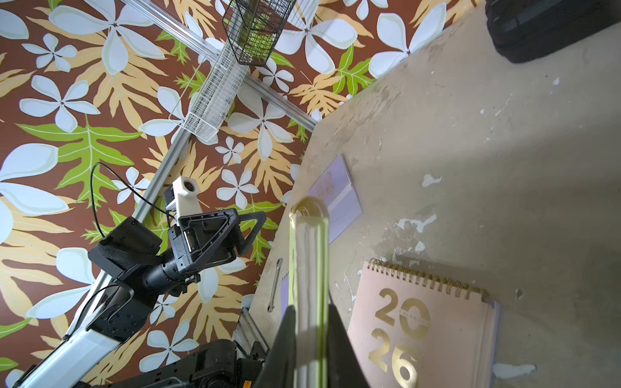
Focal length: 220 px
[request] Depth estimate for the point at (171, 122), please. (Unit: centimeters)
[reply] 71.9 cm
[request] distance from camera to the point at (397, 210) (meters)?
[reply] 0.366 m
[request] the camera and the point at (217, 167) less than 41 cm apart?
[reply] nope
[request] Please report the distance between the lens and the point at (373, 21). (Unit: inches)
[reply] 20.7 in
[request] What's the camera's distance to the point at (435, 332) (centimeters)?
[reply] 21.7 cm
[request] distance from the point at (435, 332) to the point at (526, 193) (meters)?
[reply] 0.166 m
